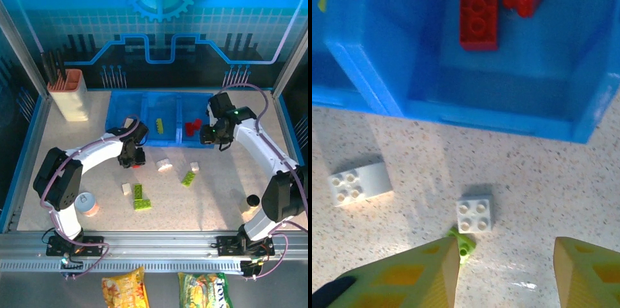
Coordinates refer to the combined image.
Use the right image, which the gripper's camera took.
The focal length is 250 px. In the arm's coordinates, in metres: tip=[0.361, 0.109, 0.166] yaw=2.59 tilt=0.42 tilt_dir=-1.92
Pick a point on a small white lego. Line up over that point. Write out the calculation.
Small white lego: at (474, 212)
Going straight down, the gripper lands at: (519, 184)
Error right in the image ≈ -0.041 m
Error up in the image ≈ -0.023 m
Image right, in the arm's axes = (cos(yaw), sin(yaw)) = (cos(2.59), sin(2.59)) = (-0.852, 0.524)
Image up, in the arm's axes = (-sin(yaw), cos(yaw)) = (-0.524, -0.852)
Move = error right * image right + error up * image up = -0.041 * (-0.852, 0.524) + (-0.023) * (-0.524, -0.852) = (0.047, -0.002) m
Target = tip + move = (0.361, 0.109) + (0.047, -0.002) = (0.408, 0.107) m
Distance to move = sqrt(0.047^2 + (-0.002)^2) = 0.047 m
Lined up before the move (within 0.02 m)? 0.047 >= 0.02, so no
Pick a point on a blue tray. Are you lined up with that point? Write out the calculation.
Blue tray: at (489, 118)
Going straight down, the gripper lands at: (519, 184)
Error right in the image ≈ -0.020 m
Error up in the image ≈ 0.058 m
Image right, in the arm's axes = (cos(yaw), sin(yaw)) = (cos(2.59), sin(2.59)) = (-0.852, 0.524)
Image up, in the arm's axes = (-sin(yaw), cos(yaw)) = (-0.524, -0.852)
Move = error right * image right + error up * image up = -0.020 * (-0.852, 0.524) + 0.058 * (-0.524, -0.852) = (-0.013, -0.060) m
Target = tip + move = (0.361, 0.109) + (-0.013, -0.060) = (0.348, 0.049) m
Distance to move = sqrt((-0.013)^2 + (-0.060)^2) = 0.061 m
Lined up (within 0.02 m)? 0.061 >= 0.02, so no
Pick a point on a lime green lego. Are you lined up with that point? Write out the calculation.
Lime green lego: at (463, 245)
Going straight down, the gripper lands at: (519, 184)
Error right in the image ≈ -0.055 m
Error up in the image ≈ -0.060 m
Image right, in the arm's axes = (cos(yaw), sin(yaw)) = (cos(2.59), sin(2.59)) = (-0.852, 0.524)
Image up, in the arm's axes = (-sin(yaw), cos(yaw)) = (-0.524, -0.852)
Move = error right * image right + error up * image up = -0.055 * (-0.852, 0.524) + (-0.060) * (-0.524, -0.852) = (0.078, 0.022) m
Target = tip + move = (0.361, 0.109) + (0.078, 0.022) = (0.439, 0.131) m
Distance to move = sqrt(0.078^2 + 0.022^2) = 0.081 m
Lined up (within 0.02 m)? 0.081 >= 0.02, so no
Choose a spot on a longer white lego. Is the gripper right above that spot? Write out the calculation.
Longer white lego: at (358, 183)
Going straight down, the gripper lands at: (519, 184)
Error right in the image ≈ -0.155 m
Error up in the image ≈ 0.004 m
Image right, in the arm's axes = (cos(yaw), sin(yaw)) = (cos(2.59), sin(2.59)) = (-0.852, 0.524)
Image up, in the arm's axes = (-sin(yaw), cos(yaw)) = (-0.524, -0.852)
Move = error right * image right + error up * image up = -0.155 * (-0.852, 0.524) + 0.004 * (-0.524, -0.852) = (0.130, -0.085) m
Target = tip + move = (0.361, 0.109) + (0.130, -0.085) = (0.491, 0.024) m
Distance to move = sqrt(0.130^2 + (-0.085)^2) = 0.155 m
Lined up (within 0.02 m)? 0.155 >= 0.02, so no
